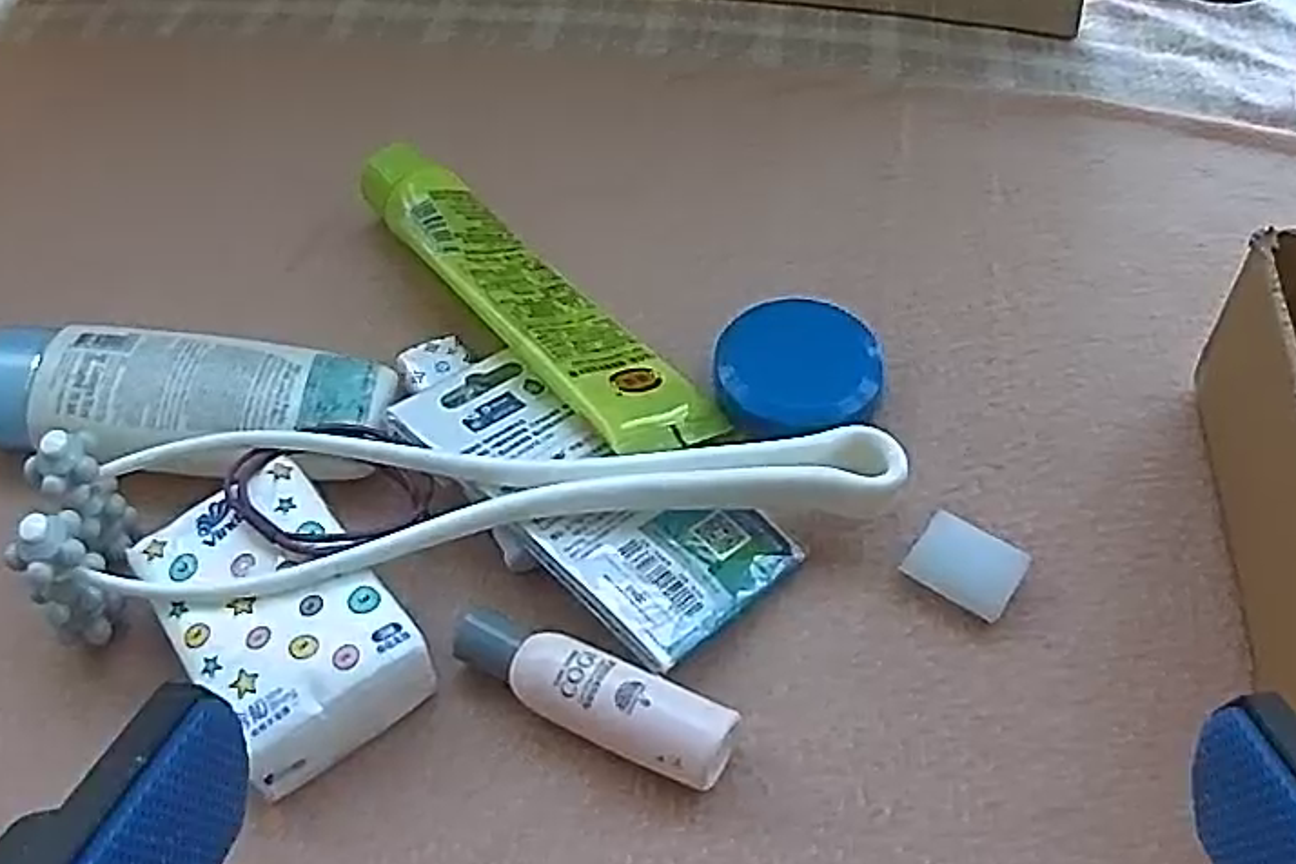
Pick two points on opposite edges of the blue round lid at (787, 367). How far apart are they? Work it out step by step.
Actual span ≈ 5.0 cm
Endpoints: (713, 380), (883, 352)
Span in the image = √((883 − 713)² + (380 − 352)²) = 172 px
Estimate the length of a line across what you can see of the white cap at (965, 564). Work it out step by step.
Actual span ≈ 2.9 cm
Endpoints: (917, 537), (1014, 593)
Span in the image = √((1014 − 917)² + (593 − 537)²) = 112 px
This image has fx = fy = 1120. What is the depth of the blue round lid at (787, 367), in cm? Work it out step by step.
Depth = focal length × actual span ÷ span in the image = 1120 × 5.0 ÷ 172 = 32.6 cm
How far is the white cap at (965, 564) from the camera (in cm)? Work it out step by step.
Depth = focal length × actual span ÷ span in the image = 1120 × 2.9 ÷ 112 = 29.0 cm
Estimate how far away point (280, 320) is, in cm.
35.0
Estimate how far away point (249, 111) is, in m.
0.427
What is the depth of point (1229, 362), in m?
0.297
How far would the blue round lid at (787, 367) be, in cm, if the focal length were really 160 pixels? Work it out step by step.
Depth = focal length × actual span ÷ span in the image = 160 × 5.0 ÷ 172 = 4.7 cm
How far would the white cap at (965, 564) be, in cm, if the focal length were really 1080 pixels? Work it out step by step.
Depth = focal length × actual span ÷ span in the image = 1080 × 2.9 ÷ 112 = 28.0 cm
